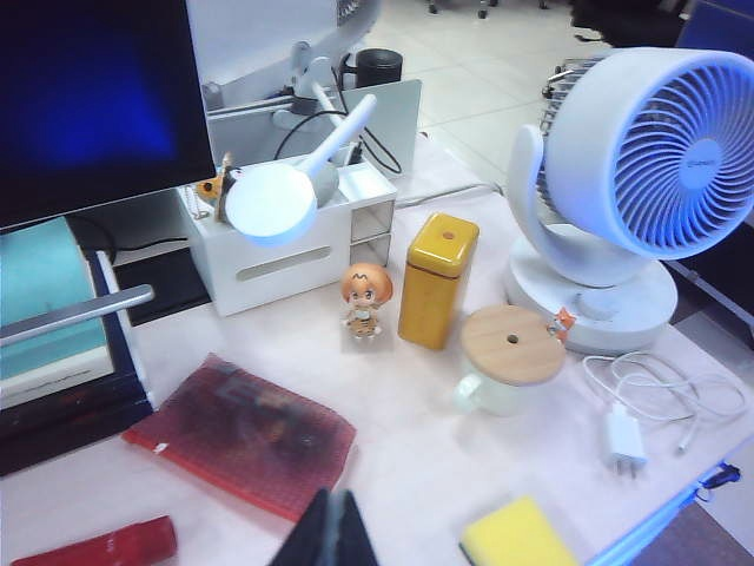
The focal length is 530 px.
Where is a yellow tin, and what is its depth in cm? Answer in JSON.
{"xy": [441, 250], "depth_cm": 55.3}
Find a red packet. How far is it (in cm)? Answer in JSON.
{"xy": [260, 441], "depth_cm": 49.2}
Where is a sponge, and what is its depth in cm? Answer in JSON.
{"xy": [514, 535], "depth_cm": 44.5}
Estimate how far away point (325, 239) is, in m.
0.647
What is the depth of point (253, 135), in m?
0.724
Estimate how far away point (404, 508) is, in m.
0.486
